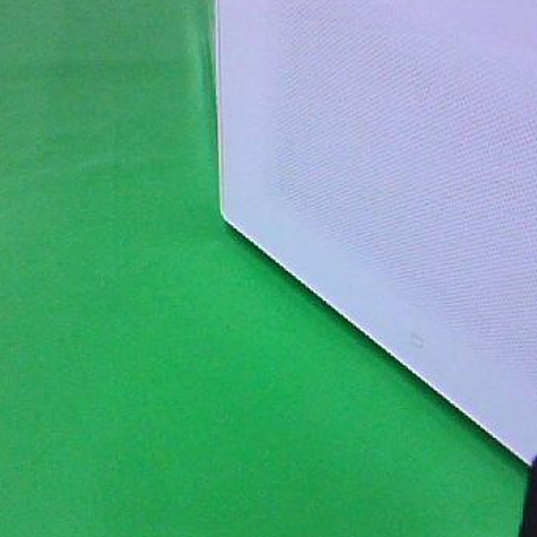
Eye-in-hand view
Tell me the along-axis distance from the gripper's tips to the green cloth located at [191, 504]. 0.246 m
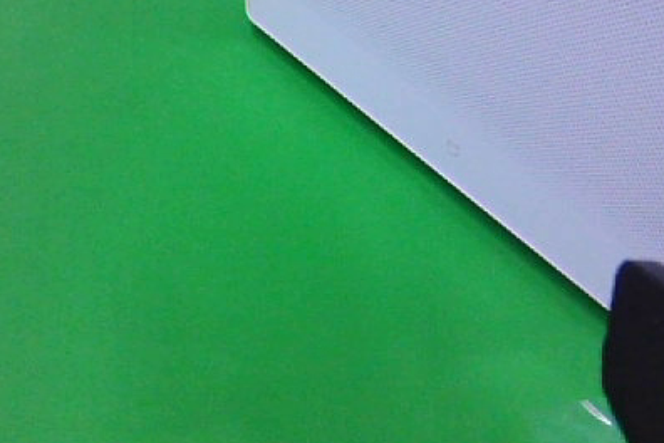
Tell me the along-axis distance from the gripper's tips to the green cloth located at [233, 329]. 0.247 m
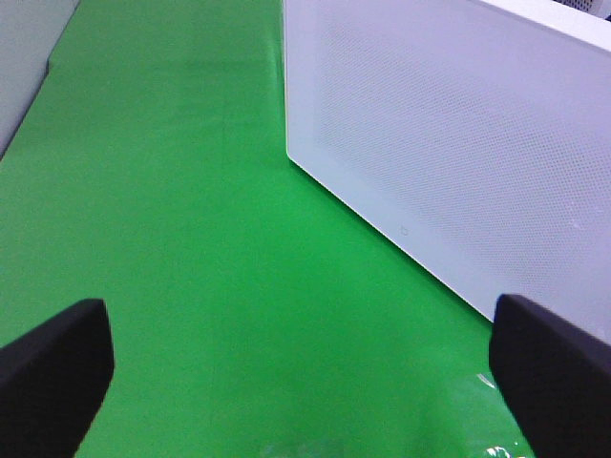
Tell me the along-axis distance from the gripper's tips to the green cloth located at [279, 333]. 0.247 m
